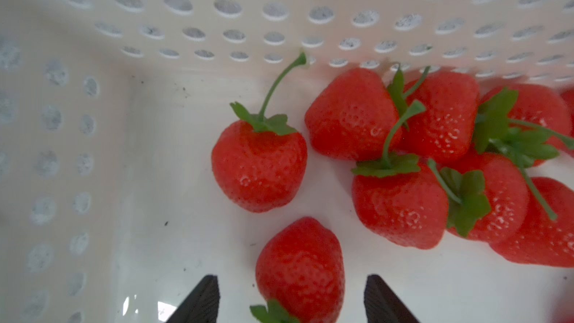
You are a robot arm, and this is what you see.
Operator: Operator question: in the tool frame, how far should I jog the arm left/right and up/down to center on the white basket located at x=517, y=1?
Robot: right: 2.6 in, then up: 3.6 in
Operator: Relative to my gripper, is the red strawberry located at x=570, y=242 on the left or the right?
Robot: right
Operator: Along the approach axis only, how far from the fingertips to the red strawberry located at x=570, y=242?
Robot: approximately 0.5 in
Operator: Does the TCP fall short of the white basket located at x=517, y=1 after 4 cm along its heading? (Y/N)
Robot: N
